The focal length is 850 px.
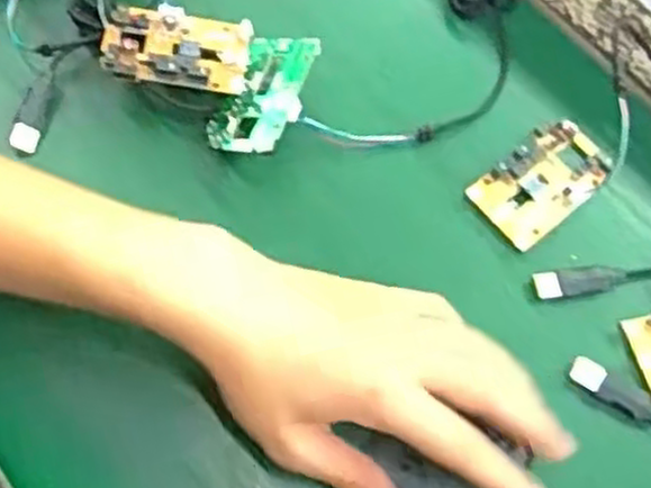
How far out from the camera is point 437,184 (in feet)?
1.58

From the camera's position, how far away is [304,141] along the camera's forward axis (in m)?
0.48

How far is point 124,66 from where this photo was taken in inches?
17.73

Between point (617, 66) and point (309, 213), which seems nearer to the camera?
point (309, 213)

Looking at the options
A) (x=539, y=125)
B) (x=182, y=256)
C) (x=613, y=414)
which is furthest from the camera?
(x=539, y=125)

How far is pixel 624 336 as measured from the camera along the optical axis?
1.524 feet

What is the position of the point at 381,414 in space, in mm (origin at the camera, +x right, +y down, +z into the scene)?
(23, 71, 372)

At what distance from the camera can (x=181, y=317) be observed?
14.56 inches

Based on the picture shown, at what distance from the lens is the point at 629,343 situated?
460 mm

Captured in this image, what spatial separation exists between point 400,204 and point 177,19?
0.16 meters

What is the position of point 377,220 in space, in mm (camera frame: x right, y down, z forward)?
(28, -13, 474)

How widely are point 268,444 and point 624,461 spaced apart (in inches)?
7.53

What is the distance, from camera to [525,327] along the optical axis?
464mm

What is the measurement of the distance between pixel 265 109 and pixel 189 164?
54 millimetres

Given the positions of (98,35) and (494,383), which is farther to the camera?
(98,35)

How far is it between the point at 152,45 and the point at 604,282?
0.906 feet

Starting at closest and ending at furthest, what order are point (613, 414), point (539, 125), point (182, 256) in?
point (182, 256) → point (613, 414) → point (539, 125)

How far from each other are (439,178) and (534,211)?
5.4 centimetres

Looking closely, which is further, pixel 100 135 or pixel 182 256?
pixel 100 135

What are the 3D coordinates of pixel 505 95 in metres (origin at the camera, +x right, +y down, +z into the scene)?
(0.105, -0.088, 0.504)

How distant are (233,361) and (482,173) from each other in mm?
195

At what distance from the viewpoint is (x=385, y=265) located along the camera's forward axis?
468 mm

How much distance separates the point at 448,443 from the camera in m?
0.38
